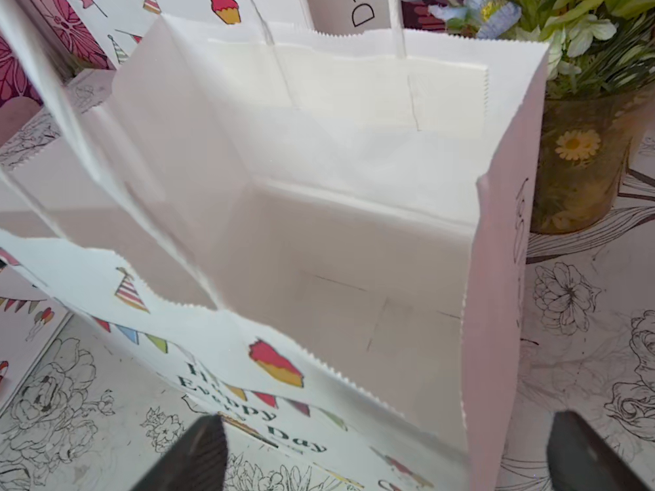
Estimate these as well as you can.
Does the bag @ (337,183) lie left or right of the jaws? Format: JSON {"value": "left"}
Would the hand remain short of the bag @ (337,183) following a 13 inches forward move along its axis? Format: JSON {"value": false}
